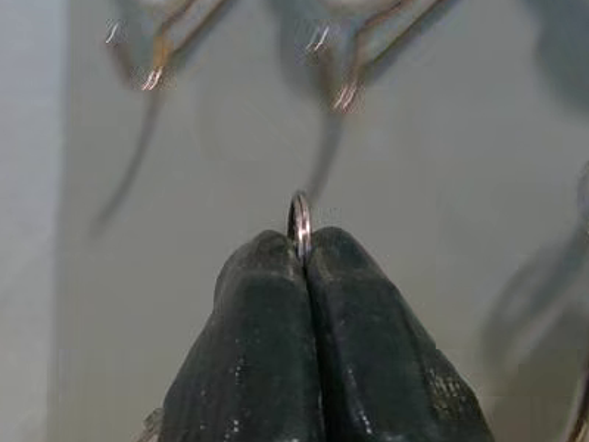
How far is the surface at (41, 75) from where the picture was taken?
=> 214 millimeters
What depth does the camera see the surface at (279, 115) at?
=> 158 millimeters
What depth does the camera see the surface at (507, 90) at?
=> 128 millimeters
What depth would a depth sensor at the camera report for the surface at (354, 96)?
=> 146 millimeters
For this image, determine the depth of the surface at (516, 177).
=> 128 millimeters
How far is the surface at (165, 114) from me, looking through this camera?
=> 180 millimeters
What depth would a depth sensor at the camera report for the surface at (152, 93)?
=> 183 millimeters
